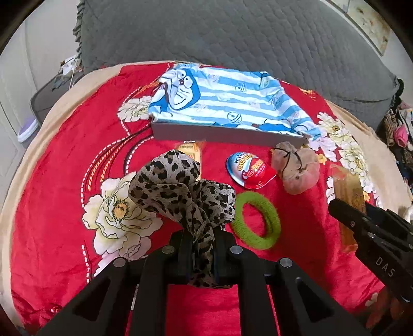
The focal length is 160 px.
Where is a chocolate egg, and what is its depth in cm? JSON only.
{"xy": [250, 169], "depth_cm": 21.9}
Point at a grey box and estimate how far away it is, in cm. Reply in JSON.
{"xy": [227, 134], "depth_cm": 26.3}
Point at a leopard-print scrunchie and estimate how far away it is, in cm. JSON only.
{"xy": [178, 186], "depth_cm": 10.5}
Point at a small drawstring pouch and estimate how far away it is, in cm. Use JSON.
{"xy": [297, 168], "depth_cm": 22.4}
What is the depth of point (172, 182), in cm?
10.7
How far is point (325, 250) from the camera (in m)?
0.174
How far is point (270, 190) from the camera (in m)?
0.228
